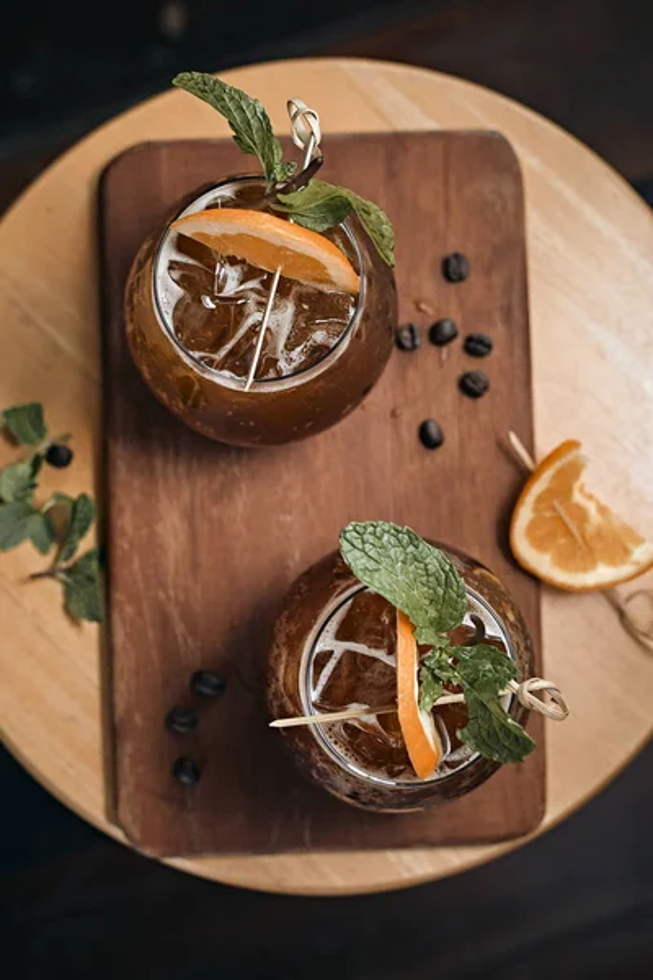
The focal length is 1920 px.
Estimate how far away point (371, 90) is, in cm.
75.5
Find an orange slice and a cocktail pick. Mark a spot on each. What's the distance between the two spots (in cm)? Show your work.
Orange slice: pixel (271, 245), depth ≈ 63.0 cm
Cocktail pick: pixel (511, 688), depth ≈ 63.2 cm
Offset across the image ≈ 16.6 cm
Depth offset = 63.2 - 63.0 = 0.2 cm
Total distance = √(offset across the image² + depth offset²) = √(16.6² + 0.2²) = 16.6 cm
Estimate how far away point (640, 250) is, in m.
0.76
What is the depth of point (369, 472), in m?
0.75
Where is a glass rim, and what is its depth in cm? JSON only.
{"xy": [226, 374], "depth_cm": 65.4}
